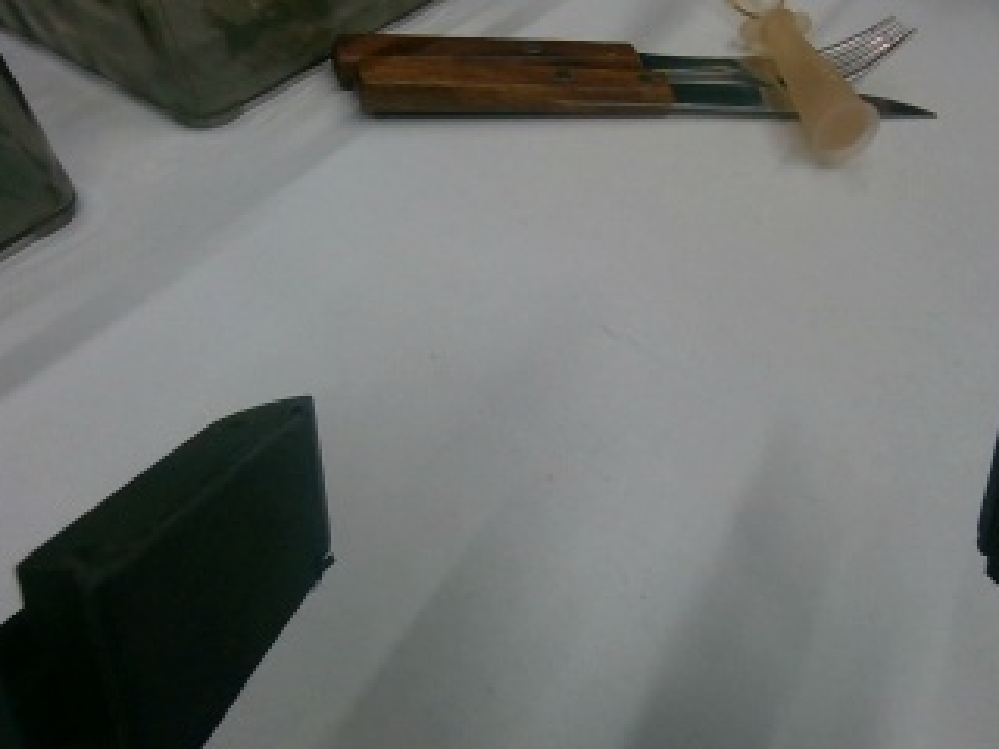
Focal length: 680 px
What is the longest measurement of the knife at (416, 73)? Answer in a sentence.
From one end to the other, the knife at (416, 73) is roughly 149 millimeters.
